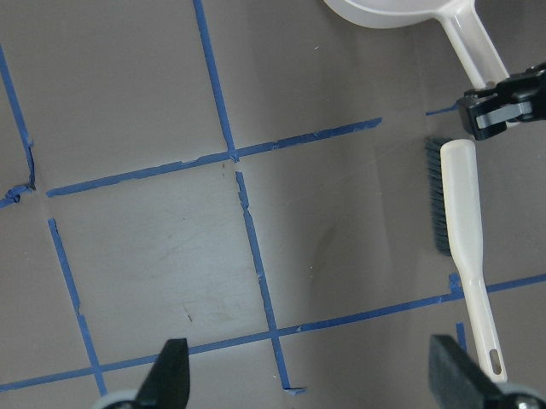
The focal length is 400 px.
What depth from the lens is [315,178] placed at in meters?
0.483

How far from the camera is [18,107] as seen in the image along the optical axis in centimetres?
46.1

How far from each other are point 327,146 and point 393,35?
0.144m

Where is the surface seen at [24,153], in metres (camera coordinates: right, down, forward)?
(-0.303, -0.062, 0.472)

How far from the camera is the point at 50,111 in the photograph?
18.19 inches

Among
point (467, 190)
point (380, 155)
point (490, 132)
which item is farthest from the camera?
point (380, 155)

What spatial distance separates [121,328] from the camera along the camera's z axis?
516 millimetres

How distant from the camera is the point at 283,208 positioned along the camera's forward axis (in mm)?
490

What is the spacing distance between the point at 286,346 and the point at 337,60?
14.27 inches

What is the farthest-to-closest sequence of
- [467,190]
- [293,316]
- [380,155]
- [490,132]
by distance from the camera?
[293,316], [380,155], [467,190], [490,132]

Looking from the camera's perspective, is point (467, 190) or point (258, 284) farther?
point (258, 284)

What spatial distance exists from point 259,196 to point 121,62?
0.219 meters

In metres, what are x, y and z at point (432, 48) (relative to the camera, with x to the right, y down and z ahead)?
(0.174, -0.179, 0.454)

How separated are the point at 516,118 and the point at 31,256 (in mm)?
539

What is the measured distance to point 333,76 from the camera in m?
0.459

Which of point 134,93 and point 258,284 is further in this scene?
point 258,284

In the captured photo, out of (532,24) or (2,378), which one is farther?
(2,378)

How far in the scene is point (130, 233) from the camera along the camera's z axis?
1.618ft

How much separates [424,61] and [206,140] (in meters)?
0.268

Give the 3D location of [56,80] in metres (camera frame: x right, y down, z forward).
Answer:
(-0.255, -0.143, 0.455)

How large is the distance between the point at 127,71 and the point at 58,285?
0.282 meters

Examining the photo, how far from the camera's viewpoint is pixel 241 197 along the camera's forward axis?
486 millimetres

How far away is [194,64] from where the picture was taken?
45.4cm
